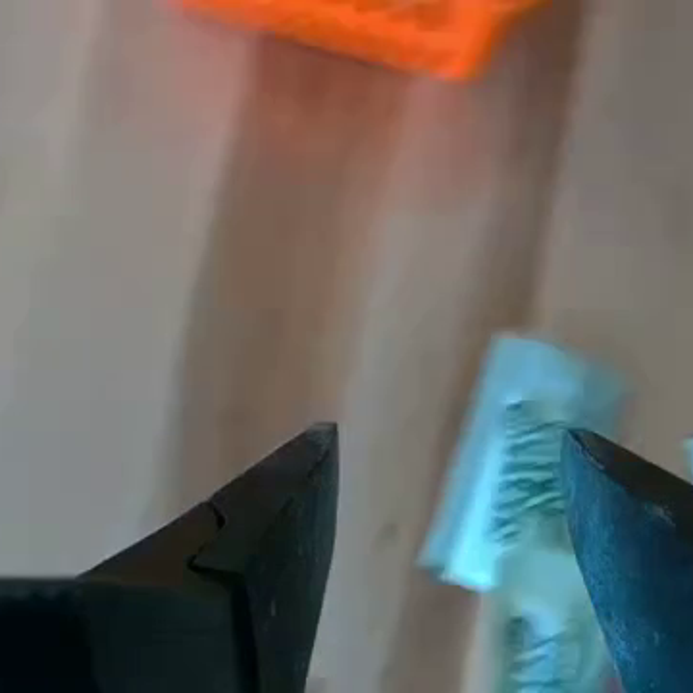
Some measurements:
Lining the jaws up with the orange bin at pixel (x=434, y=37) requires a translation of 0.3 cm to the left and 7.3 cm up.
